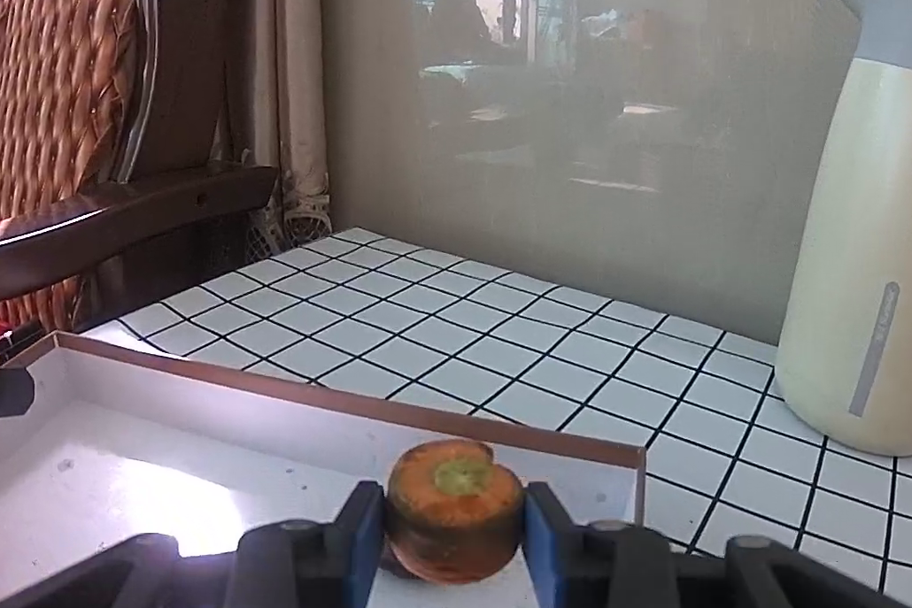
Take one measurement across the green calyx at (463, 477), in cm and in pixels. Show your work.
Physical size ~ 1.1 cm
Opposite edges: (434, 477), (489, 477)
Size in the image = 489 - 434 = 55 px
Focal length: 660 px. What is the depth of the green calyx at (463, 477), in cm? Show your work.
Depth = focal length * physical size / size in the image = 660 * 1.1 / 55 = 13.2 cm
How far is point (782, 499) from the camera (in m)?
0.298
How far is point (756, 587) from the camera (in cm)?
7.4
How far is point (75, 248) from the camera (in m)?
0.470
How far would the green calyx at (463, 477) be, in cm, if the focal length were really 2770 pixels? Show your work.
Depth = focal length * physical size / size in the image = 2770 * 1.1 / 55 = 55.4 cm
